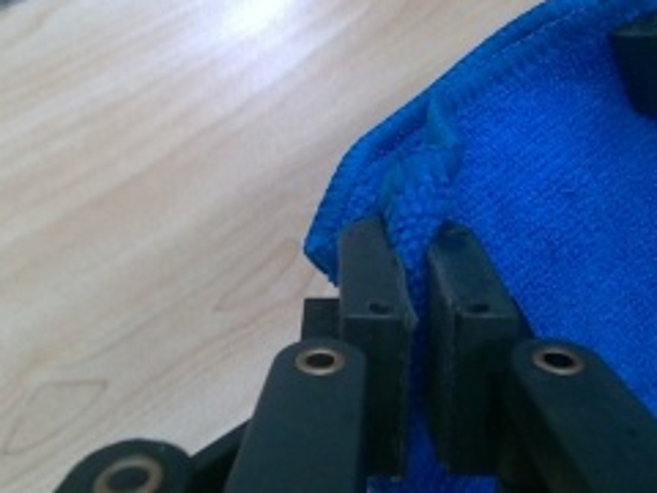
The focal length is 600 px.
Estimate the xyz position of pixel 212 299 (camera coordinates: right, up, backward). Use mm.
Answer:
(-37, -17, -191)

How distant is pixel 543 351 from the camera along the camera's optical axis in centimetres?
7.1

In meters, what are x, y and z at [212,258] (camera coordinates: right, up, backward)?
(-0.039, -0.004, -0.200)

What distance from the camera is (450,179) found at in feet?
0.325

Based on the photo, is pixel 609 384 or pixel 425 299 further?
pixel 425 299

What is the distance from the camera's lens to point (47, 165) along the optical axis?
0.220 metres

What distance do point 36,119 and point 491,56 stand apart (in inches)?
7.37

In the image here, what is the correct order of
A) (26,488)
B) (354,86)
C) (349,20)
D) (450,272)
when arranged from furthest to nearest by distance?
1. (349,20)
2. (354,86)
3. (26,488)
4. (450,272)

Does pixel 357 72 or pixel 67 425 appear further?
pixel 357 72

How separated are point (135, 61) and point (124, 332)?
0.126 metres

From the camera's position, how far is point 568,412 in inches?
2.38

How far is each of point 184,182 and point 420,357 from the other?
14.9 centimetres

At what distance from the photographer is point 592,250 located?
0.110 metres

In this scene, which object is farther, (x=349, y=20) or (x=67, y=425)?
(x=349, y=20)

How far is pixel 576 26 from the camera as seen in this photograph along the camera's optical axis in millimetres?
111

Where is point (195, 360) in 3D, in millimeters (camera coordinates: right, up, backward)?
(-40, -34, -180)

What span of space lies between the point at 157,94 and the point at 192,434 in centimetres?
13.9

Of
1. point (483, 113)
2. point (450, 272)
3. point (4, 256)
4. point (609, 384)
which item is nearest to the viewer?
point (609, 384)

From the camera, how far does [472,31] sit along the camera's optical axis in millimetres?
267

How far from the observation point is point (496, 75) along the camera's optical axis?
0.113 metres

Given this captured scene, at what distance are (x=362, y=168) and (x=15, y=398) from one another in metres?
0.130

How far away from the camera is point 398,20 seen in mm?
271

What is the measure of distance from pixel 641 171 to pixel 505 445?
0.226 feet
